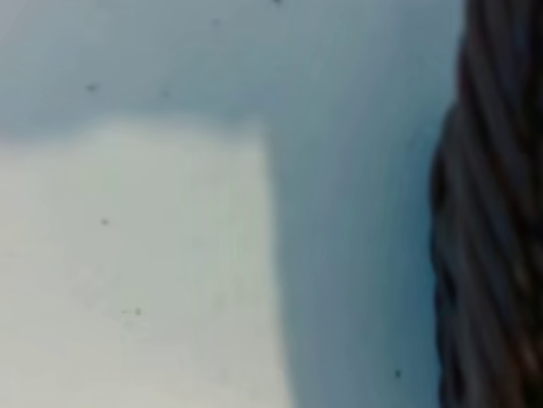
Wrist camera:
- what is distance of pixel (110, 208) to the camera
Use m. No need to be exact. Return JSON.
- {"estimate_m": 0.23}
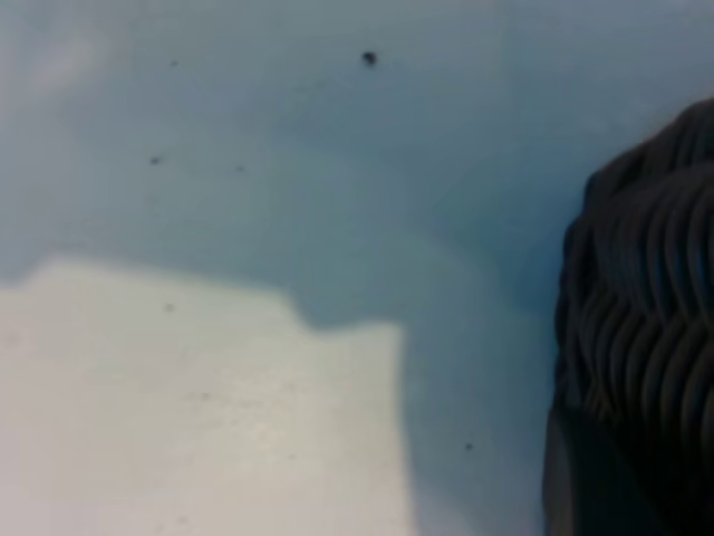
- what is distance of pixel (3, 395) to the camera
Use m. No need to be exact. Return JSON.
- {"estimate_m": 0.14}
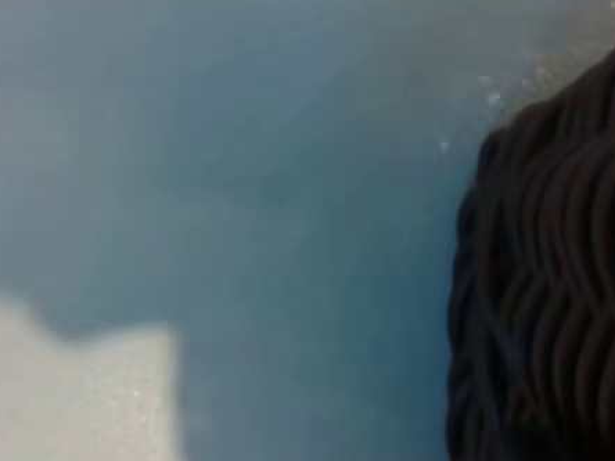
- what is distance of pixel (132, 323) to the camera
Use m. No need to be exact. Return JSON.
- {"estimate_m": 0.14}
